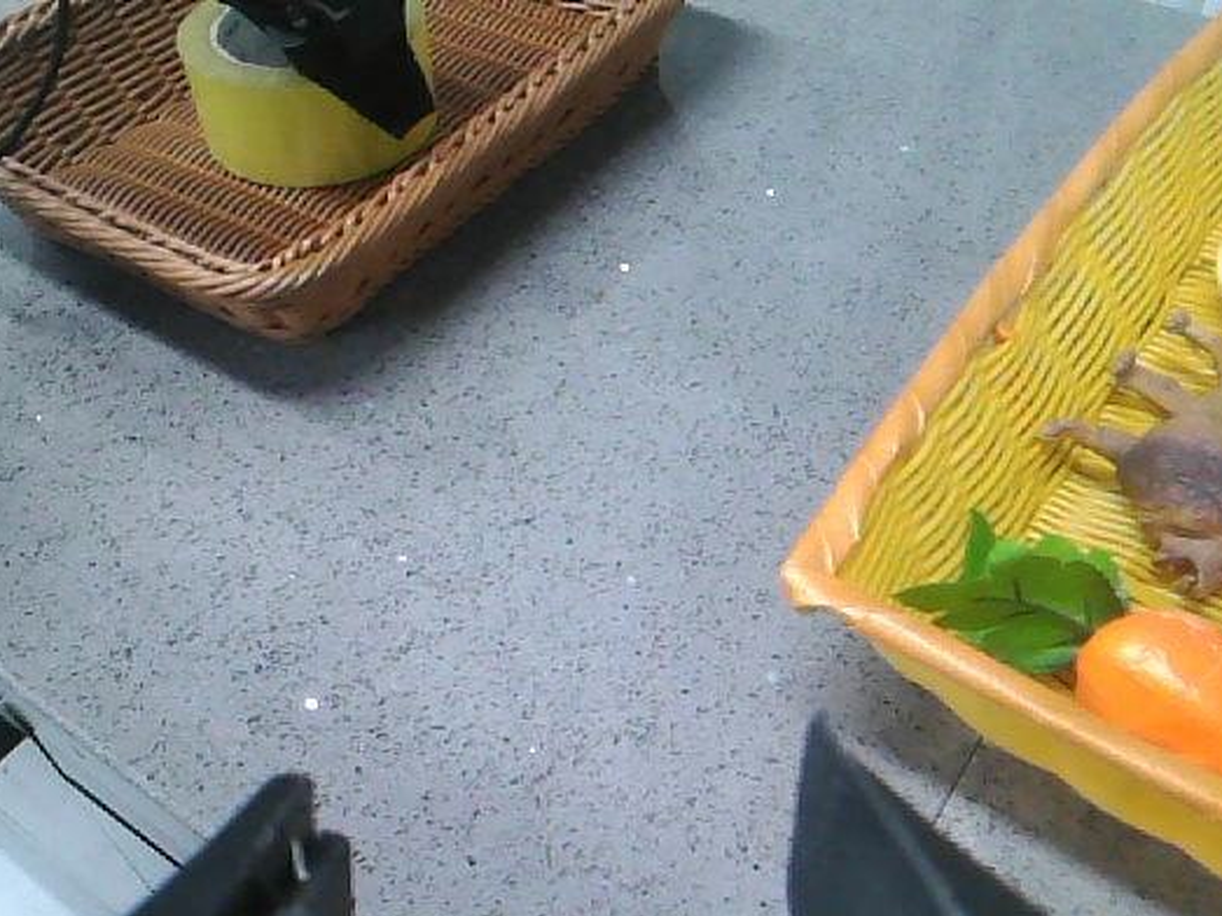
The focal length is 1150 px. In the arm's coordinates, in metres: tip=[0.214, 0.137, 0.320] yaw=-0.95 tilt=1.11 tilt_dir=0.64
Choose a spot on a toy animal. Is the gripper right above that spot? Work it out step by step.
Toy animal: at (1192, 470)
Going straight down, the gripper lands: below the picture
Offset right in the picture: about 0.190 m
Offset up in the picture: about 0.201 m
Picture right, in the arm's axes = (cos(yaw), sin(yaw)) = (cos(-0.95), sin(-0.95)) = (0.582, -0.813)
Picture up, in the arm's axes = (-sin(yaw), cos(yaw)) = (0.813, 0.582)
Move = offset right * picture right + offset up * picture up = 0.190 * (0.582, -0.813) + 0.201 * (0.813, 0.582) = (0.274, -0.037) m
Goal = tip + move = (0.214, 0.137) + (0.274, -0.037) = (0.488, 0.100) m
Distance to move = sqrt(0.274^2 + (-0.037)^2) = 0.276 m
Lined up (within 0.02 m)? 0.276 >= 0.02, so no
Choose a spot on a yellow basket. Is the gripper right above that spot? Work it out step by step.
Yellow basket: at (942, 421)
Going straight down, the gripper lands: below the picture
Offset right in the picture: about 0.113 m
Offset up in the picture: about 0.206 m
Picture right, in the arm's axes = (cos(yaw), sin(yaw)) = (cos(-0.95), sin(-0.95)) = (0.582, -0.813)
Picture up, in the arm's axes = (-sin(yaw), cos(yaw)) = (0.813, 0.582)
Move = offset right * picture right + offset up * picture up = 0.113 * (0.582, -0.813) + 0.206 * (0.813, 0.582) = (0.233, 0.028) m
Goal = tip + move = (0.214, 0.137) + (0.233, 0.028) = (0.447, 0.165) m
Distance to move = sqrt(0.233^2 + 0.028^2) = 0.235 m
Lined up (within 0.02 m)? 0.235 >= 0.02, so no
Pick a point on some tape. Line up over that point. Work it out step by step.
Tape: at (279, 118)
Going straight down, the gripper lands: below the picture
Offset right in the picture: about -0.120 m
Offset up in the picture: about 0.413 m
Picture right, in the arm's axes = (cos(yaw), sin(yaw)) = (cos(-0.95), sin(-0.95)) = (0.582, -0.813)
Picture up, in the arm's axes = (-sin(yaw), cos(yaw)) = (0.813, 0.582)
Move = offset right * picture right + offset up * picture up = -0.120 * (0.582, -0.813) + 0.413 * (0.813, 0.582) = (0.266, 0.338) m
Goal = tip + move = (0.214, 0.137) + (0.266, 0.338) = (0.480, 0.475) m
Distance to move = sqrt(0.266^2 + 0.338^2) = 0.430 m
Lined up before the move (within 0.02 m)? 0.430 >= 0.02, so no
